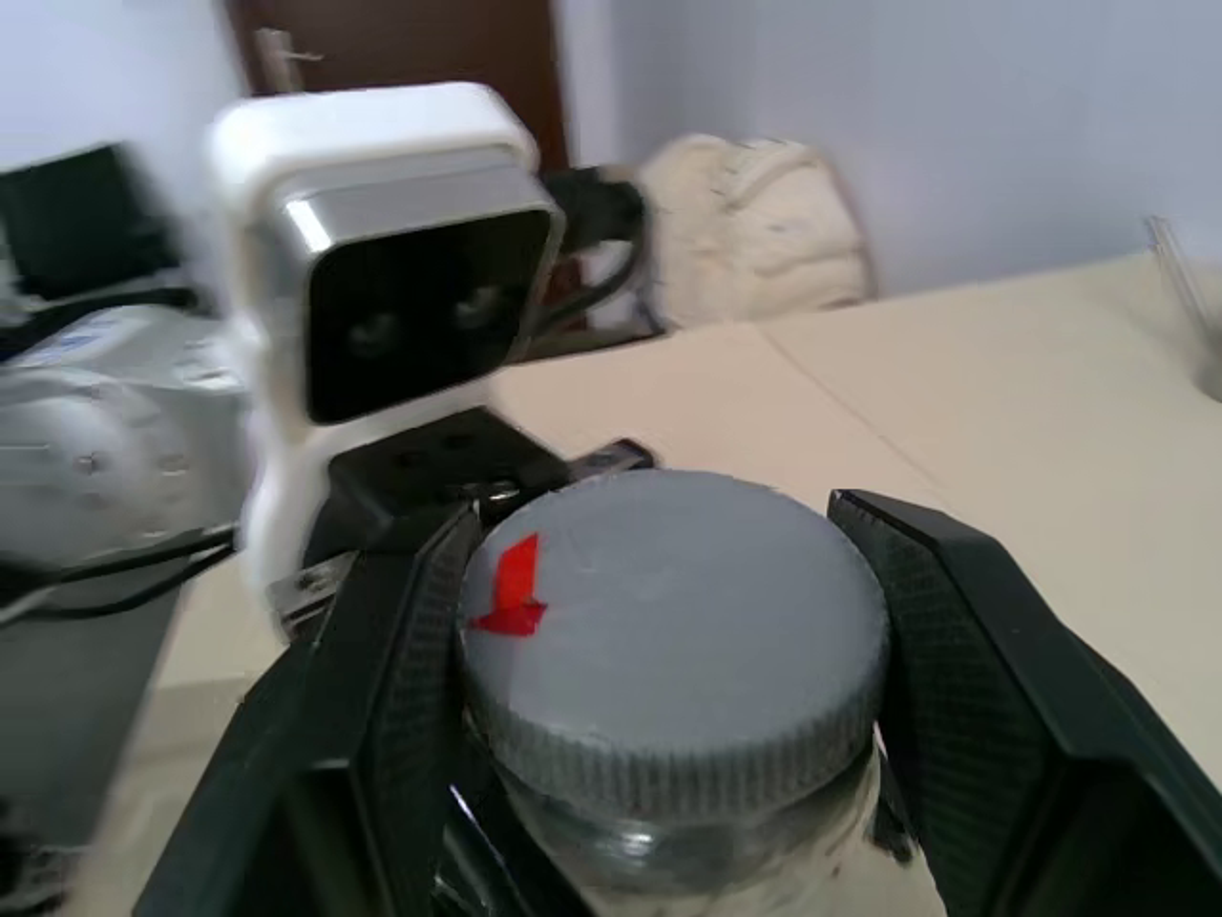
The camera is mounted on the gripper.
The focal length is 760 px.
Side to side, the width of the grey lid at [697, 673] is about 42 millimetres.
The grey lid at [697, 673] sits 71 millimetres from the camera.
